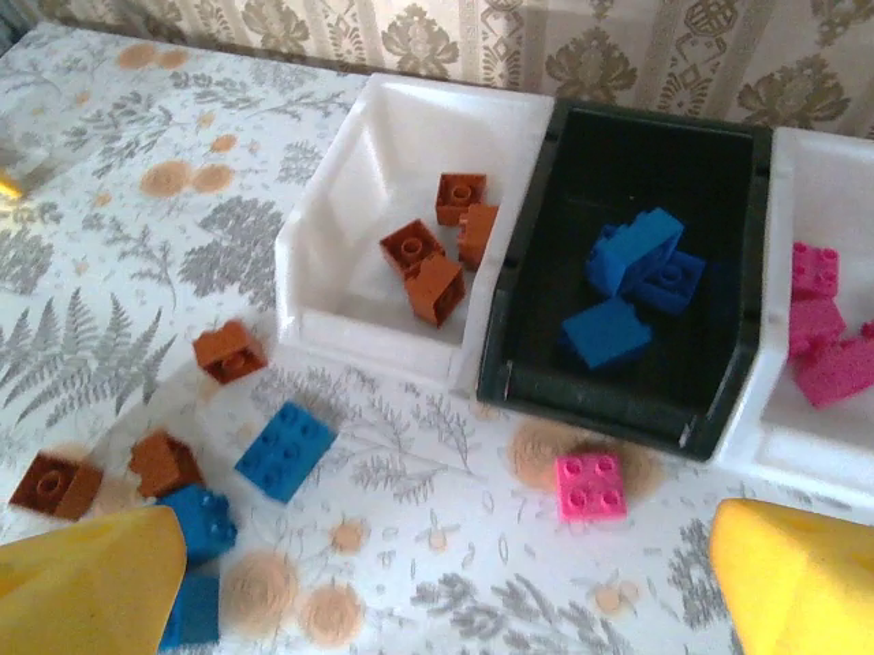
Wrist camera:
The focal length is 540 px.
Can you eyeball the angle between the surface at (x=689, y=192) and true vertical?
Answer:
3°
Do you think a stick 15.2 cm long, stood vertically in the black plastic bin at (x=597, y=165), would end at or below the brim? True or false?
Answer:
false
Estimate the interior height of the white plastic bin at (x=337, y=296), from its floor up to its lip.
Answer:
7.5 cm
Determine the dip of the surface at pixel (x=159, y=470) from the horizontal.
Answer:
1°
